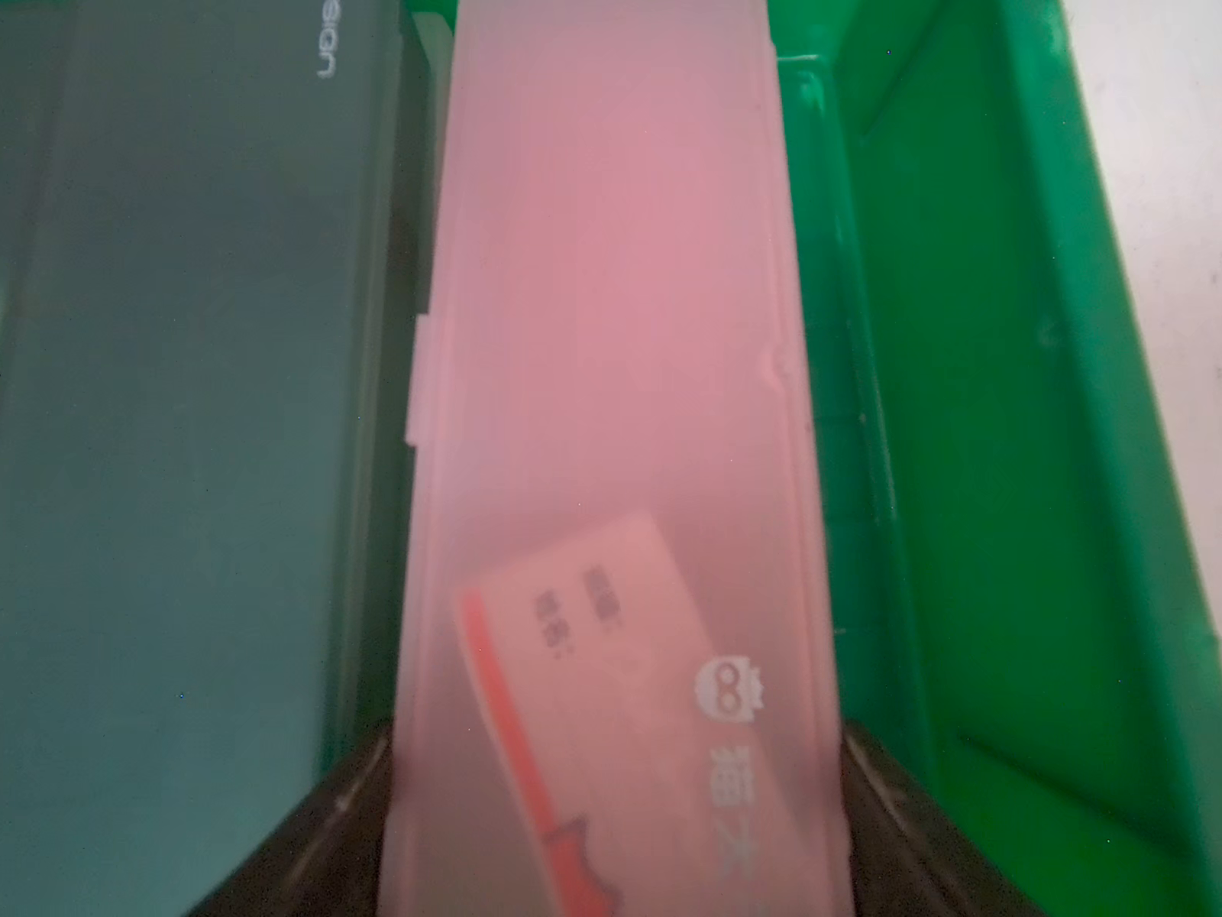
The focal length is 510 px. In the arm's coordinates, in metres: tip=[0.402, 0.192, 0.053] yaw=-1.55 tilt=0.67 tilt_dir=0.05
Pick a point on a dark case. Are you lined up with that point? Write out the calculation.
Dark case: pixel (156, 399)
Going straight down, the gripper lands at: (634, 751)
Error right in the picture ≈ -0.096 m
Error up in the picture ≈ 0.061 m
Picture right, in the arm's axes = (cos(yaw), sin(yaw)) = (cos(-1.55), sin(-1.55)) = (0.021, -1.000)
Picture up, in the arm's axes = (-sin(yaw), cos(yaw)) = (1.000, 0.021)
Move = error right × picture right + error up × picture up = -0.096 × (0.021, -1.000) + 0.061 × (1.000, 0.021) = (0.059, 0.097) m
New position = tip + move = (0.402, 0.192) + (0.059, 0.097) = (0.461, 0.289) m
Distance to move = √(0.059² + 0.097²) = 0.114 m
Lined up (within 0.02 m)? 0.114 ≥ 0.02, so no
